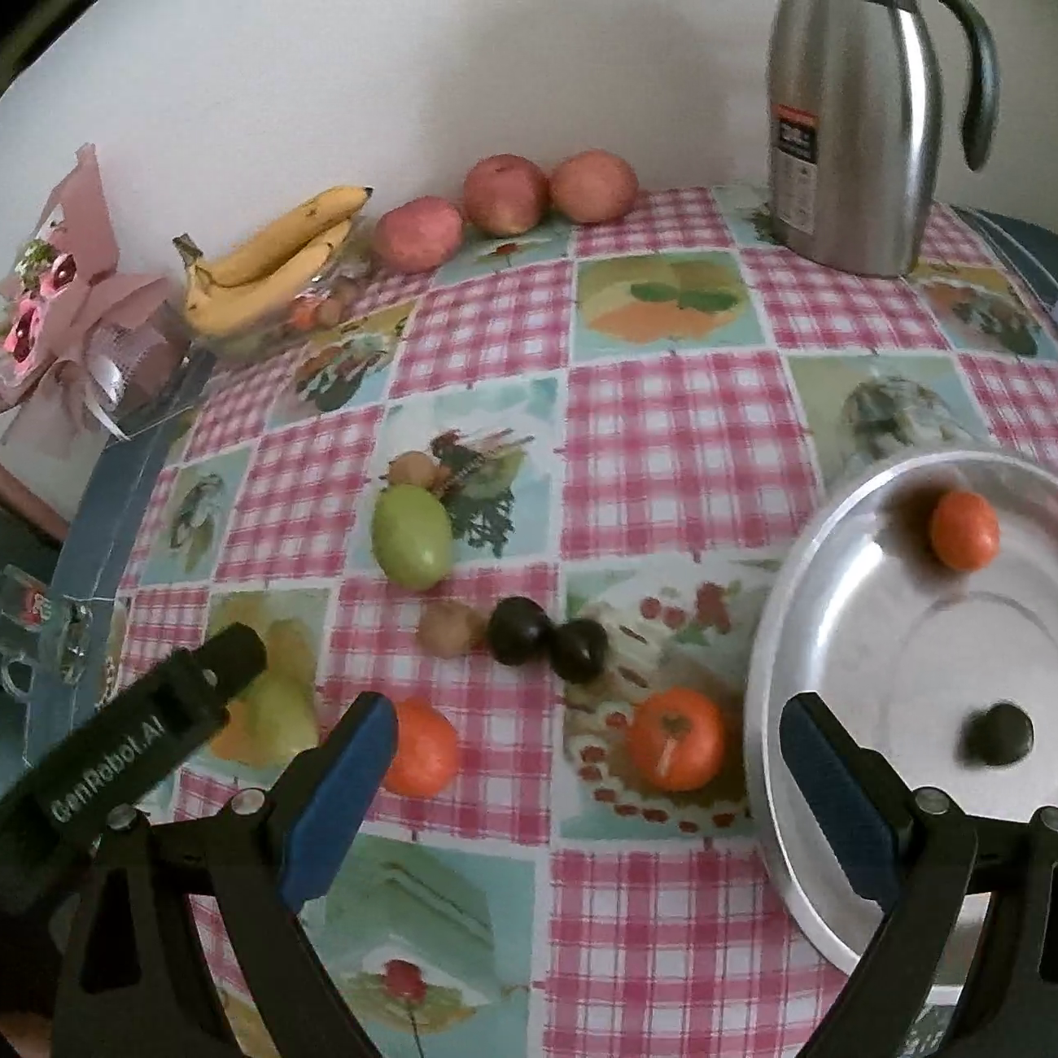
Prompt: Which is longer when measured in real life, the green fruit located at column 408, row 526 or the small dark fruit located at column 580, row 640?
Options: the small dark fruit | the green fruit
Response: the green fruit

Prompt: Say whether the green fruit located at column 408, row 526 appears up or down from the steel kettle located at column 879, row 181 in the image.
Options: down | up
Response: down

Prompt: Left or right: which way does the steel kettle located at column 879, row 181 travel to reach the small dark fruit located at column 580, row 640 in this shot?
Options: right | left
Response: left

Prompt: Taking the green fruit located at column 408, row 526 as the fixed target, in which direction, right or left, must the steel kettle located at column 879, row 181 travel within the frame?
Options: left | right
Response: left

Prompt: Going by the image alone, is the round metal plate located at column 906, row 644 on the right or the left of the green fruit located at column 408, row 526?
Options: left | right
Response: right

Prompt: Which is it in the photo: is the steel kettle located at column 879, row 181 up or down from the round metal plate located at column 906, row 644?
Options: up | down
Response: up

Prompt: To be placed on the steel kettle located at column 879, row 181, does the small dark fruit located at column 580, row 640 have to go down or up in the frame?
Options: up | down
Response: up

